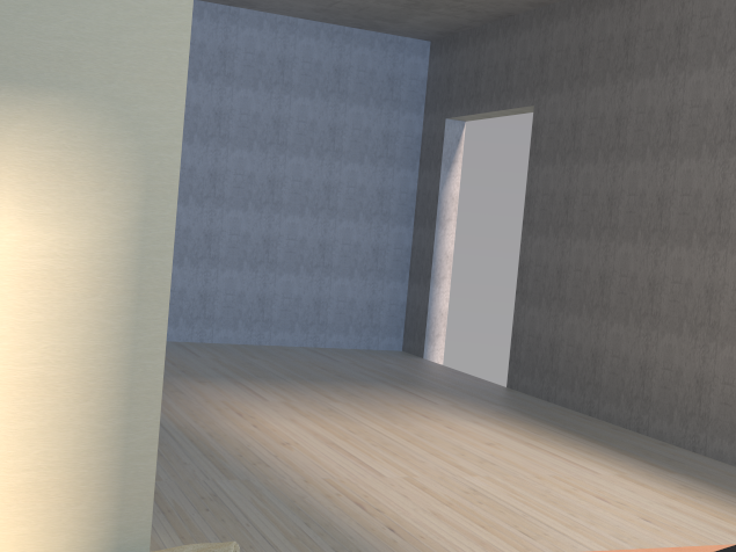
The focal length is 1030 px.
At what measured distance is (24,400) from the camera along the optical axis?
3.00 meters

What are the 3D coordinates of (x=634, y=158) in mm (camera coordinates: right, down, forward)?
(1633, -720, 6267)

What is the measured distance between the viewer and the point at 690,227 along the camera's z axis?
575 cm

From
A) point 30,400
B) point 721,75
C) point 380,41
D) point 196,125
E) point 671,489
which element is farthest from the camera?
point 380,41

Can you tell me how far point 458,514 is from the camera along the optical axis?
3.91 meters

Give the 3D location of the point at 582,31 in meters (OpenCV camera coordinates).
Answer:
(1.44, -1.64, 6.90)

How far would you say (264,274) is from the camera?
8715 mm

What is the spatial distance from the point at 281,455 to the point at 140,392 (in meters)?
1.63

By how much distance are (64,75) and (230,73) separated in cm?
562

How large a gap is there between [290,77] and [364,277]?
1.84 m

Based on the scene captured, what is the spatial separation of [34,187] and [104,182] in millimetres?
197

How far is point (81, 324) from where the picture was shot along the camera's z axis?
9.98 ft

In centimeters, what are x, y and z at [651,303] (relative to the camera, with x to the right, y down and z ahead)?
(167, 16, 602)

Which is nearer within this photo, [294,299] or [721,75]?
[721,75]

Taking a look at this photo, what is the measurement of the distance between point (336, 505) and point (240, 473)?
545mm

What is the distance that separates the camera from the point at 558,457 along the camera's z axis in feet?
16.9

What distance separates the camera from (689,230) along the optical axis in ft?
18.9

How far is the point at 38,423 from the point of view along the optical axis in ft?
9.90

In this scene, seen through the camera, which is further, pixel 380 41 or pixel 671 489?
pixel 380 41

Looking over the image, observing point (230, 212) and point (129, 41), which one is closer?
point (129, 41)

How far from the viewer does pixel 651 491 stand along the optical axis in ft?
15.0

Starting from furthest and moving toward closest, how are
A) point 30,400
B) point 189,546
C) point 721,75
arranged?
point 721,75 > point 30,400 > point 189,546

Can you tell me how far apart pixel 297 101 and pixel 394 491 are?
203 inches
